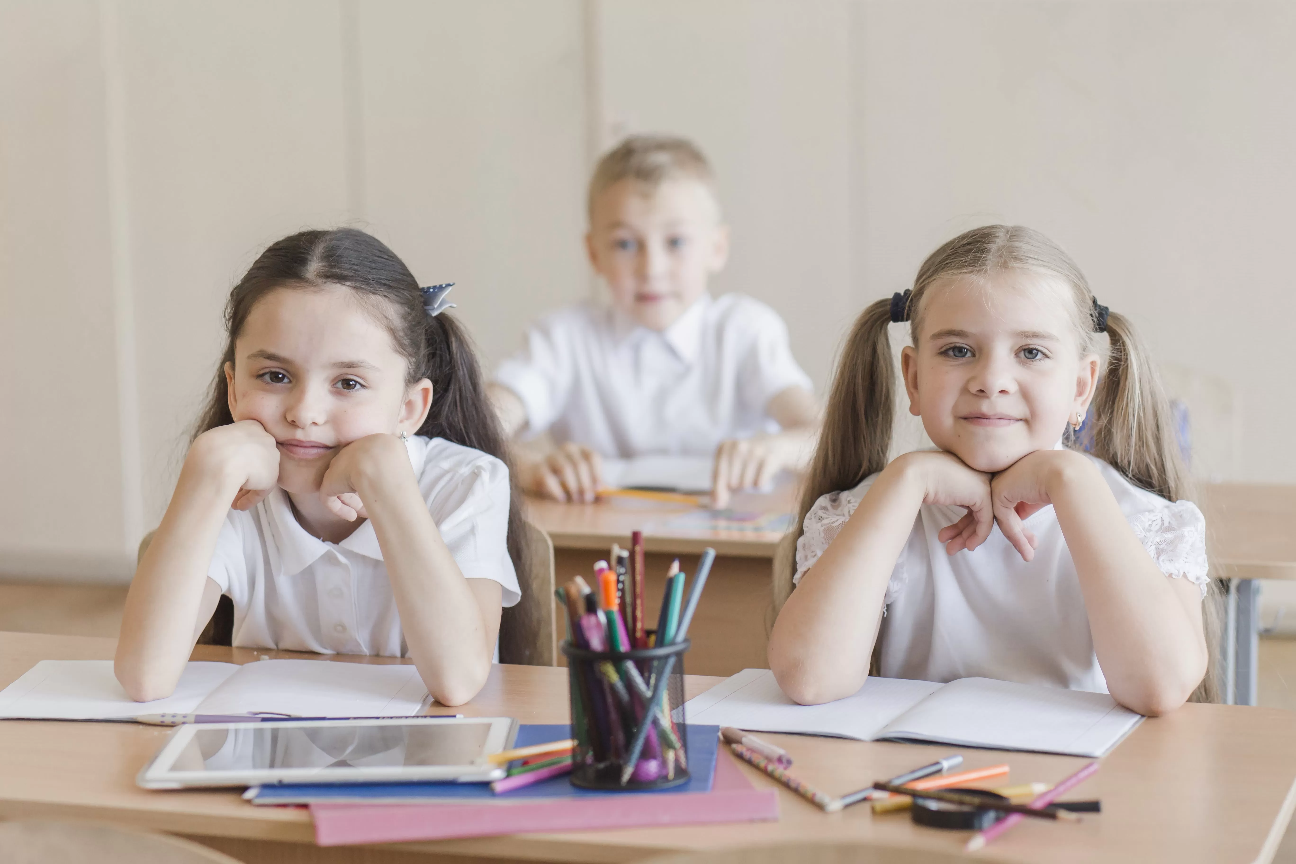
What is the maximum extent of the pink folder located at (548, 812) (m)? My estimate is 0.273 m.
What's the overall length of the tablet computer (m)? It's about 0.236 m long.
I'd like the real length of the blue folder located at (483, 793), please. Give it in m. Looks like 0.280 m.
